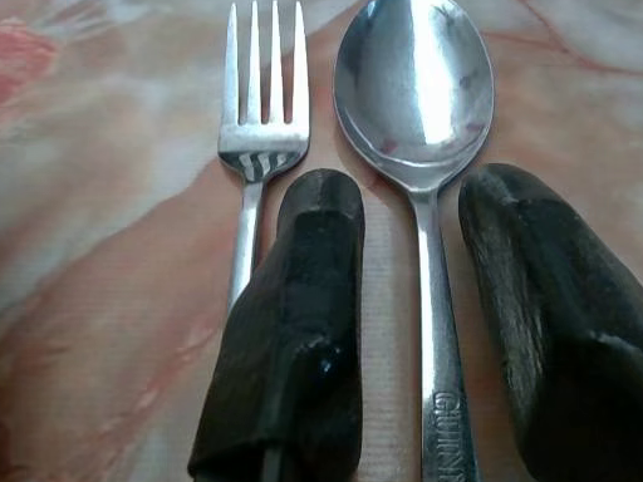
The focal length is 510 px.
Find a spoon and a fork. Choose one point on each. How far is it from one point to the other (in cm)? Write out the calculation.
Spoon: at (413, 74), depth ≈ 12.7 cm
Fork: at (254, 147), depth ≈ 13.0 cm
Difference in the image plane ≈ 4.4 cm
Depth difference = 13.0 - 12.7 = 0.3 cm
Distance = √(difference in the image plane² + depth difference²) = √(4.4² + 0.3²) = 4.4 cm
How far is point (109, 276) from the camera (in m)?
0.11
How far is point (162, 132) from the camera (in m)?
0.14
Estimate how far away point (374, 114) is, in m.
0.13
